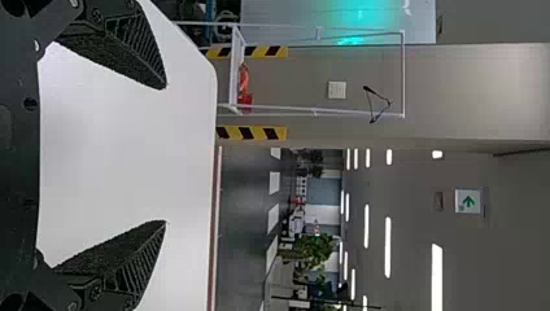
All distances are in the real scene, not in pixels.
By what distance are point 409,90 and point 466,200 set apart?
149.9cm

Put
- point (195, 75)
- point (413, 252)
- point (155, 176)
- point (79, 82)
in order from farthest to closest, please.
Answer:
point (413, 252), point (195, 75), point (155, 176), point (79, 82)

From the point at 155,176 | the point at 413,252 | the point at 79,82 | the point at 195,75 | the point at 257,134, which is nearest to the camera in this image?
the point at 79,82

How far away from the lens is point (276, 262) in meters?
7.806

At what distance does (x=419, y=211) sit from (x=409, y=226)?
0.537 meters

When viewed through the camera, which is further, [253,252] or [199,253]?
[253,252]

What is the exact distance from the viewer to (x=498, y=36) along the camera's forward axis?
8.629 ft

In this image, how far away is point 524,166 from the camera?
2.243m

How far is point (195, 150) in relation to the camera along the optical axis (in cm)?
48.5

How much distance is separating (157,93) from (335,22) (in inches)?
84.25

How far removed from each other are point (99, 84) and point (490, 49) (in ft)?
8.028

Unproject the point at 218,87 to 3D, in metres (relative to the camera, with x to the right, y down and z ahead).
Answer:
(-0.436, -0.517, 2.167)

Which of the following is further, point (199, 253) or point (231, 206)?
point (231, 206)

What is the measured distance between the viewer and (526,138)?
1.840 metres

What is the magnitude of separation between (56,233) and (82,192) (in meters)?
0.040

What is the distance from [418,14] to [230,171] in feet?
8.237

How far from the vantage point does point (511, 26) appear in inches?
96.97

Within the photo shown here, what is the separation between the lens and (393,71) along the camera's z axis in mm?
2002

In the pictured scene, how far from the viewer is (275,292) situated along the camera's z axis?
6840 millimetres

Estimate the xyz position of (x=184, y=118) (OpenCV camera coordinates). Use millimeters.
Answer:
(-143, -57, 444)

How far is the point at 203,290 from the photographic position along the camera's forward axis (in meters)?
0.527

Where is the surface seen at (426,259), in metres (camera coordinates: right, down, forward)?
(2.242, 1.569, 4.138)

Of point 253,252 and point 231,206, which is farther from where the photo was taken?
point 253,252
